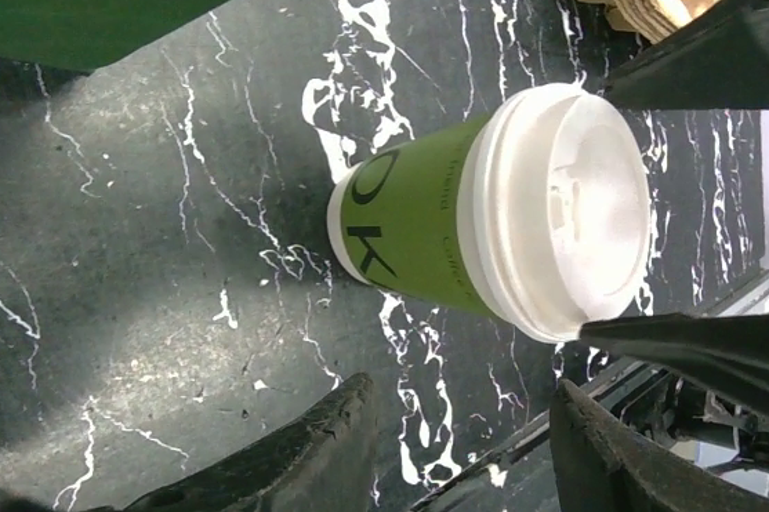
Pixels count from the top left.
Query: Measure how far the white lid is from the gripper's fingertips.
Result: approx 6.5 centimeters
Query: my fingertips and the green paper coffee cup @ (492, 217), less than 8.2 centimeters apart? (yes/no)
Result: Yes.
